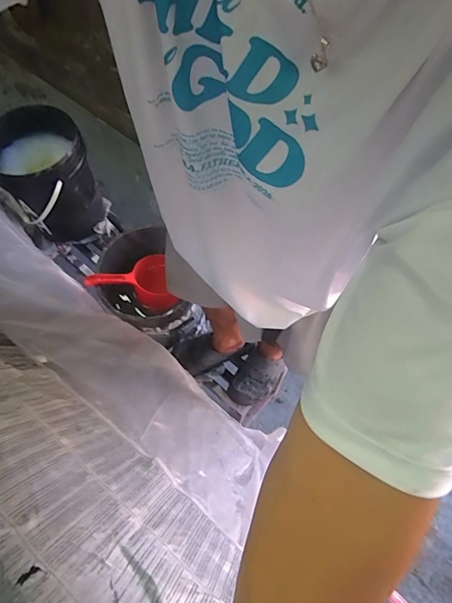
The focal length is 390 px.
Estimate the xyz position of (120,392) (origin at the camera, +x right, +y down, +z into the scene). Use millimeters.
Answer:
(-171, 148, 637)

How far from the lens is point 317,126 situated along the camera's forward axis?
0.225m

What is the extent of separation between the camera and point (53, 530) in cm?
34.4

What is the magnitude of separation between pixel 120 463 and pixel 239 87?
0.416 m

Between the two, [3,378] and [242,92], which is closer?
[242,92]

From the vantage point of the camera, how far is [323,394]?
0.218 meters

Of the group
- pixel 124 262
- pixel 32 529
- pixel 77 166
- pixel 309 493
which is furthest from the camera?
pixel 77 166

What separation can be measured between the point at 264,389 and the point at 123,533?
857mm

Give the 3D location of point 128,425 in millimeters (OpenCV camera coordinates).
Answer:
(-141, 179, 567)

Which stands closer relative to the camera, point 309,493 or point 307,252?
point 309,493

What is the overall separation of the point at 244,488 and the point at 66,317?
46.8 cm

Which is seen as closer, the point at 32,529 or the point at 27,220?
the point at 32,529

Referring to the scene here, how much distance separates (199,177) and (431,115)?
0.190 meters

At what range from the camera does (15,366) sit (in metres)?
0.505

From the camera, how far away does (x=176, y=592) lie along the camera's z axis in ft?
1.180

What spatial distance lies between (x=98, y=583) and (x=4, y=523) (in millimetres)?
94

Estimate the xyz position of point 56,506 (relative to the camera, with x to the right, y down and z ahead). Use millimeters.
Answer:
(-159, 191, 365)

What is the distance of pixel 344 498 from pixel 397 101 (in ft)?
0.667

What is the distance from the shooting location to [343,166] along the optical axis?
227 millimetres

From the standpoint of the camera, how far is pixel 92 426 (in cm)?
50.4

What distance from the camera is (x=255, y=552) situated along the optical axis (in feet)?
0.830

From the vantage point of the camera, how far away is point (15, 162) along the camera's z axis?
133.3 cm

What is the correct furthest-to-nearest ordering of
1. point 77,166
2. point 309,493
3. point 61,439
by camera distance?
point 77,166
point 61,439
point 309,493
